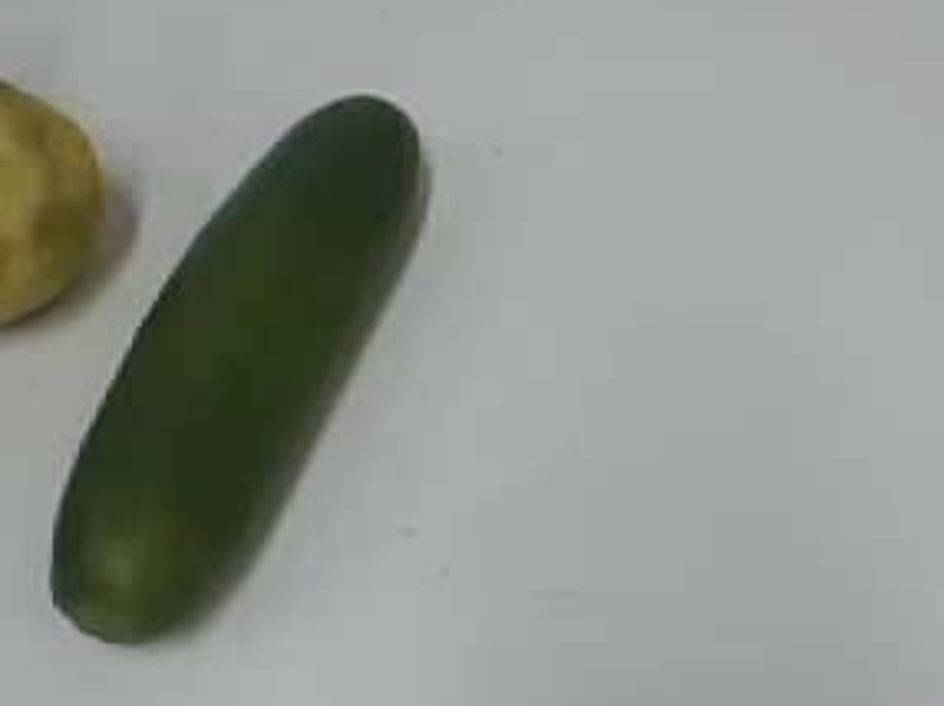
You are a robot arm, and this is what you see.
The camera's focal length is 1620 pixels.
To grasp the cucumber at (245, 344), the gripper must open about 4.9 cm.
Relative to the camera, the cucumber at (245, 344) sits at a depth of 39.6 cm.
